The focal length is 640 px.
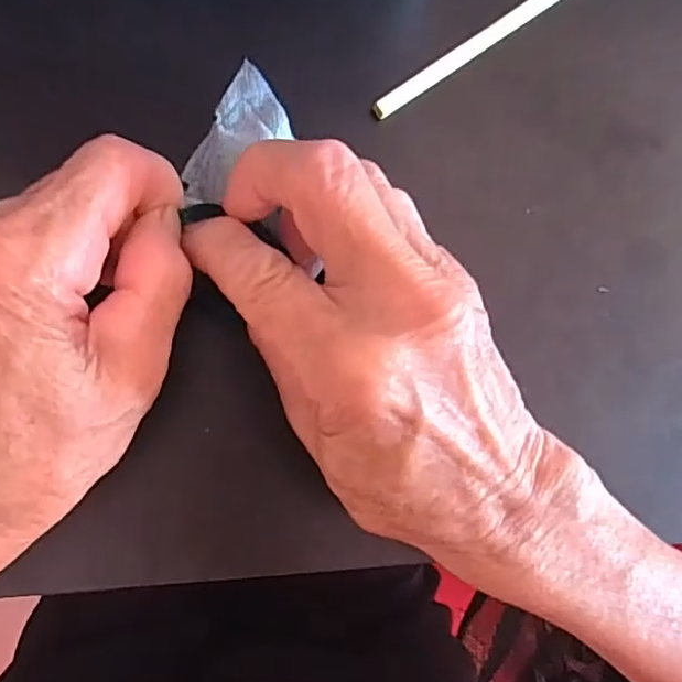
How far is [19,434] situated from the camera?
151mm

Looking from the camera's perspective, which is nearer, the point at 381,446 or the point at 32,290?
the point at 32,290

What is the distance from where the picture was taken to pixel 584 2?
0.28 meters

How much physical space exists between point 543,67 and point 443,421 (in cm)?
17.1

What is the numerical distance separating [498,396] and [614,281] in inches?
4.27

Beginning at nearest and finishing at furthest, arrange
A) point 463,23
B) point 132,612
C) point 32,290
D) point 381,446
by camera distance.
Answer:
point 32,290, point 381,446, point 463,23, point 132,612

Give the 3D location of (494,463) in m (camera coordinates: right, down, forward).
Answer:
(0.043, 0.036, 0.186)

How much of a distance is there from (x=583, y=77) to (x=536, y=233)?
67 millimetres

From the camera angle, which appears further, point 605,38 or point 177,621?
point 177,621

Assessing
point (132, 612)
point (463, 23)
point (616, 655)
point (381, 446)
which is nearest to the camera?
point (381, 446)

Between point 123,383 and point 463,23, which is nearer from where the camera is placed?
point 123,383

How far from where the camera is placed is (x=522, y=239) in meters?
0.26

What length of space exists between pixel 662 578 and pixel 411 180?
0.17 meters

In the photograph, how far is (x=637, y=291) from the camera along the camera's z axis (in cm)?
27.1

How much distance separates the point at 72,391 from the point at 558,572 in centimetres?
15.3

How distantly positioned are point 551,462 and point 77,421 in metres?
0.14

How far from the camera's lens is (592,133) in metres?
0.28

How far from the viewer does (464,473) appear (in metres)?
0.18

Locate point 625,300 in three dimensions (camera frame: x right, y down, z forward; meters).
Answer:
(0.112, -0.014, 0.270)

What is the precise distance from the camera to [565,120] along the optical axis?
0.897 feet

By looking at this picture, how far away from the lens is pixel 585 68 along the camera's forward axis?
277mm

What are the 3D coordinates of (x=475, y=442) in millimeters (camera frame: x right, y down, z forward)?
(37, 30, 182)

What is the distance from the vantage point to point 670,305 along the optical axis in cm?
27.5
